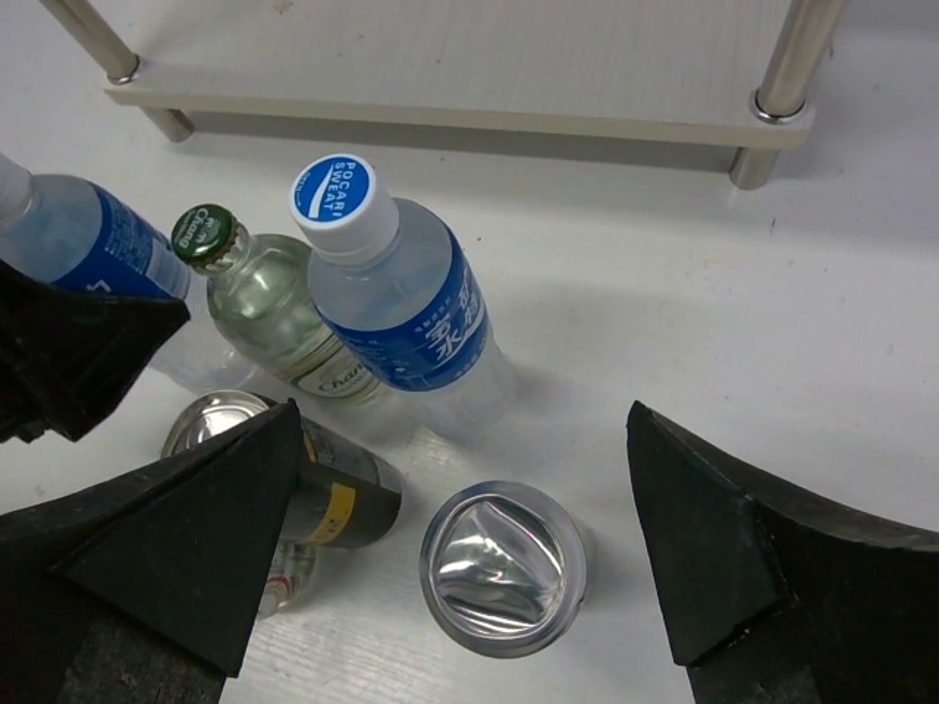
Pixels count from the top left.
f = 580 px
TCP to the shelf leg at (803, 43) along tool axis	21.7 cm
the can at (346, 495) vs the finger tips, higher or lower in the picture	lower
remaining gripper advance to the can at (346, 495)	3.7 cm
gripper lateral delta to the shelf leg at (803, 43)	16.2 cm to the right
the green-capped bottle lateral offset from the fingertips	9.5 cm to the left
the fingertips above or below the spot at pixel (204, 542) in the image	above
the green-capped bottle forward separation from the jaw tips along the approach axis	10.0 cm
